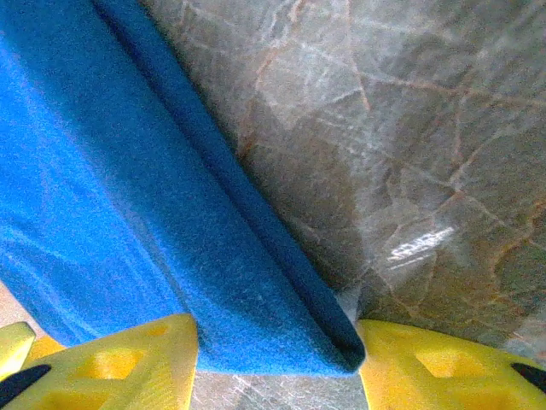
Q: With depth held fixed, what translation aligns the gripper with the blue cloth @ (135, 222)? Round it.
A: Left: 3 centimeters, then up: 4 centimeters
